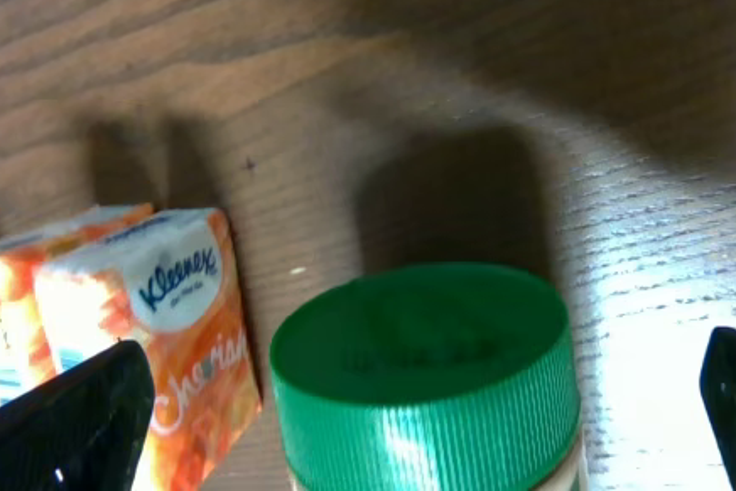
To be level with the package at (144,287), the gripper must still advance 0.041 m.
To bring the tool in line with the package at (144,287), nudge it left.
